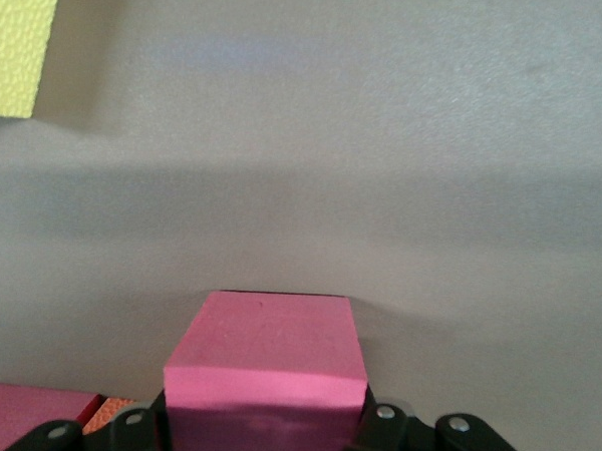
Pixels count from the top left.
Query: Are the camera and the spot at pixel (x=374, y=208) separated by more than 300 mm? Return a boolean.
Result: False
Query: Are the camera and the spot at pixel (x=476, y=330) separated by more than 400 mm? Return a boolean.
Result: False
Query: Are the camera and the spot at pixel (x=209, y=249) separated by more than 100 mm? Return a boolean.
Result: True
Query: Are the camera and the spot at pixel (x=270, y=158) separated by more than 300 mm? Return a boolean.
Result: False
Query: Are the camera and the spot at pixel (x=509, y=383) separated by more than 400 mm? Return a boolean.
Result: False
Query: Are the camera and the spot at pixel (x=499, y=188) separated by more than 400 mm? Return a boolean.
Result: False
